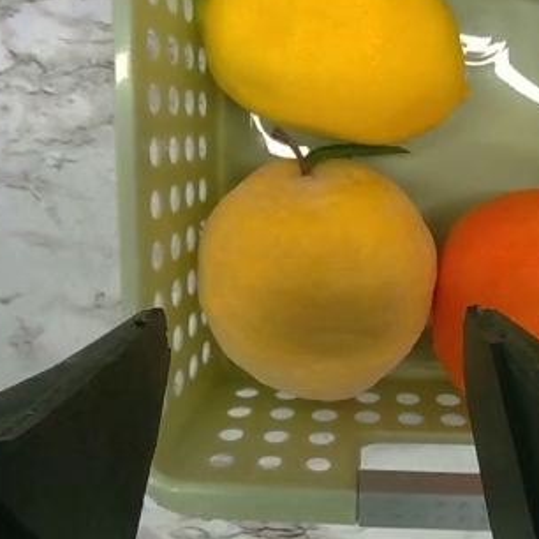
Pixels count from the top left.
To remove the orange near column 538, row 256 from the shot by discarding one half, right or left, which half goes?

right

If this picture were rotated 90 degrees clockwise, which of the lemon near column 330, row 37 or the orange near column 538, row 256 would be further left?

the orange

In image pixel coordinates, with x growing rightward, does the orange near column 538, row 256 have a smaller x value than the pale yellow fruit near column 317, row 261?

no

